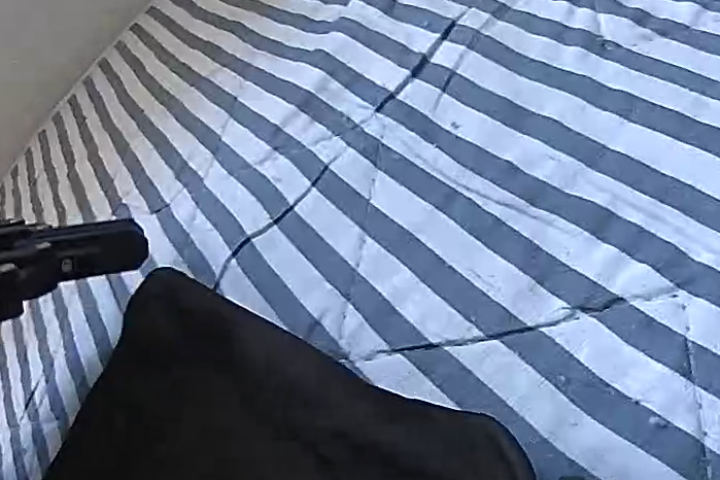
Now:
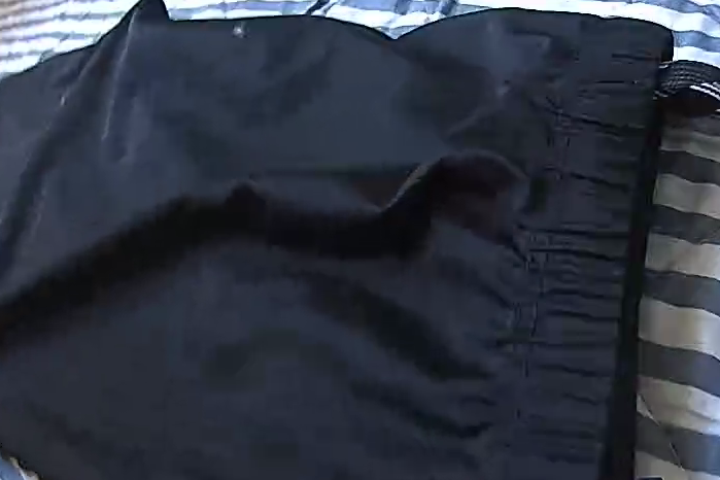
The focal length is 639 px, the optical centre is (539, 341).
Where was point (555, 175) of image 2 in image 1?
out of view
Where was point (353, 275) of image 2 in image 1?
out of view
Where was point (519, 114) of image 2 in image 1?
out of view
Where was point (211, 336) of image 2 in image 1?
out of view
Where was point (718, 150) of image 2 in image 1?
out of view
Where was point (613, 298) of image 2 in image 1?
out of view
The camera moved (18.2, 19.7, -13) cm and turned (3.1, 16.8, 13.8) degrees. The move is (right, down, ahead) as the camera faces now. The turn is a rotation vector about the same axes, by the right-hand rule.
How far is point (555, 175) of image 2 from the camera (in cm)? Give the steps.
Match in image 1: out of view, so can't triangulate
Estimated depth ≈ 17.0 cm
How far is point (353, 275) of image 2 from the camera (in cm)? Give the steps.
Match in image 1: out of view, so can't triangulate
Estimated depth ≈ 17.7 cm
